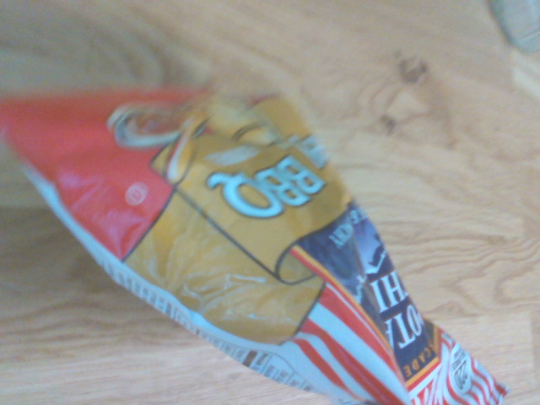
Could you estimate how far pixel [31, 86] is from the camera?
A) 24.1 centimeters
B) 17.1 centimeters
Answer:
B)
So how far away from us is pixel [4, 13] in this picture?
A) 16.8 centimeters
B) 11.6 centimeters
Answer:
A)
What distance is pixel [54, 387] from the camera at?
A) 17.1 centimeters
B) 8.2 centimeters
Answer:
A)
